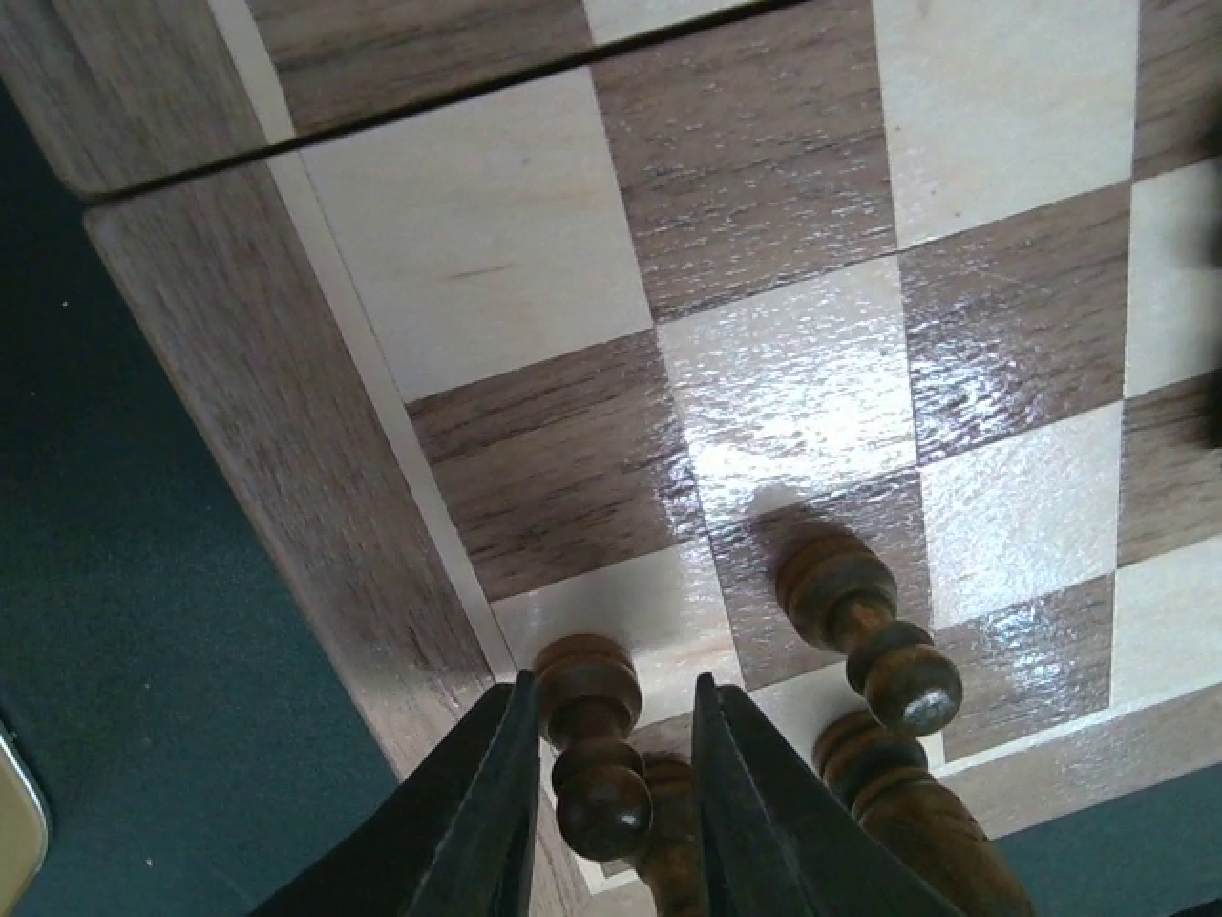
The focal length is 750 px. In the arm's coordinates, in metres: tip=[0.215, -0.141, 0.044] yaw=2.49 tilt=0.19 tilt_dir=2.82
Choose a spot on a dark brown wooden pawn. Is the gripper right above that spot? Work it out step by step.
Dark brown wooden pawn: pixel (837, 593)
Spot straight below the gripper: (618, 722)
Gap right in the picture ≈ 0.029 m
Gap up in the picture ≈ 0.015 m
Picture right, in the arm's axes = (cos(yaw), sin(yaw)) = (cos(2.49), sin(2.49)) = (-0.795, 0.606)
Picture up, in the arm's axes = (-sin(yaw), cos(yaw)) = (-0.606, -0.795)
Move = gap right · picture right + gap up · picture up = 0.029 · (-0.795, 0.606) + 0.015 · (-0.606, -0.795) = (-0.032, 0.006) m
Goal = tip + move = (0.215, -0.141) + (-0.032, 0.006) = (0.183, -0.135) m
Distance to move = √((-0.032)² + 0.006²) = 0.033 m
Lined up (within 0.02 m)? 0.033 ≥ 0.02, so no
